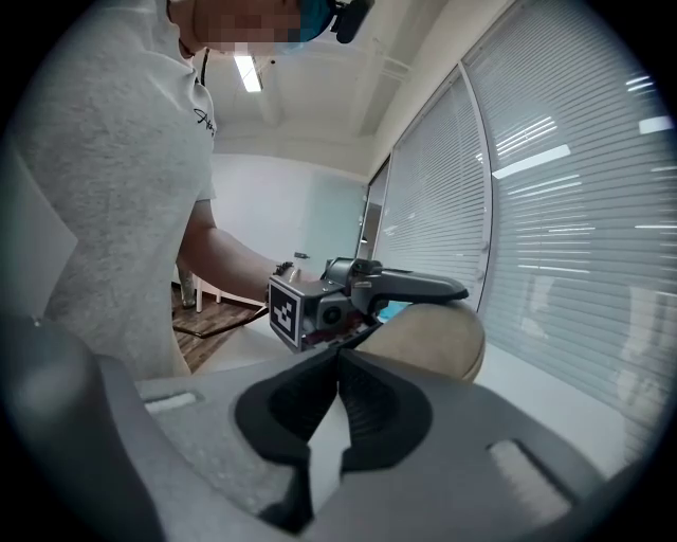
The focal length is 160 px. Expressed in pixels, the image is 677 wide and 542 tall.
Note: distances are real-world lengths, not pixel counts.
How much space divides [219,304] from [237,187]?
1.975 meters

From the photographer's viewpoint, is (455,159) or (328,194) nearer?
(455,159)

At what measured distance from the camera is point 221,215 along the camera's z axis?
86.71 inches

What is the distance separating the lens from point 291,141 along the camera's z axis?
7.534 feet

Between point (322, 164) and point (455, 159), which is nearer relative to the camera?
point (455, 159)

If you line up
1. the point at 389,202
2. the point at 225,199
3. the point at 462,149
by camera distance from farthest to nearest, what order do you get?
the point at 225,199, the point at 389,202, the point at 462,149

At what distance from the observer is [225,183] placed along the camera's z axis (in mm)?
2181

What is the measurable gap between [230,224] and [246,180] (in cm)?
79.3

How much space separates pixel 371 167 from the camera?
2.287 metres

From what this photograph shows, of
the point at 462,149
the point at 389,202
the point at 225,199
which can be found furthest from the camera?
the point at 225,199

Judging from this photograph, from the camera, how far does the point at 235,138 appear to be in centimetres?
215.5

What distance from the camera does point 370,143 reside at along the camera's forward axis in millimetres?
2471

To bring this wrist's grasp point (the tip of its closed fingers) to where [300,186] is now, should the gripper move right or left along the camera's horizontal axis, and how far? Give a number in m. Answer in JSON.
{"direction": "left", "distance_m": 0.604}

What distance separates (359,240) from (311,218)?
2.677ft

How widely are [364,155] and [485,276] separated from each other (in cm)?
287.7

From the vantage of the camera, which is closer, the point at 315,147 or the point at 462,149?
the point at 462,149

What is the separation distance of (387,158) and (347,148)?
3.927 ft

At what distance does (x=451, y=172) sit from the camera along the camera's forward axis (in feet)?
2.091

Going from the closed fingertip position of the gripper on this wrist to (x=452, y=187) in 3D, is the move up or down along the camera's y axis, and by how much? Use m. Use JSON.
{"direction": "up", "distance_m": 0.441}

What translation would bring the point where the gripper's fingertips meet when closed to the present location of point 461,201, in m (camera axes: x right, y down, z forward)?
(0.544, -0.344, 0.460)

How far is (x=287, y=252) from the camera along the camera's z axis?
2.347m

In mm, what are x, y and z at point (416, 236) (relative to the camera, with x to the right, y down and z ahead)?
(467, -190, 901)

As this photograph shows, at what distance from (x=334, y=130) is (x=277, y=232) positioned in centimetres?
216.4

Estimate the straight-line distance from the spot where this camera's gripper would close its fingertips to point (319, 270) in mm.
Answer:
2332

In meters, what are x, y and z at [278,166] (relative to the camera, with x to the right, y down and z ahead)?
(-1.005, -1.675, 2.278)

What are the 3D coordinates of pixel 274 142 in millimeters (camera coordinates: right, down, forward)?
(-1147, -2217, 2260)

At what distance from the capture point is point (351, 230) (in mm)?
2435
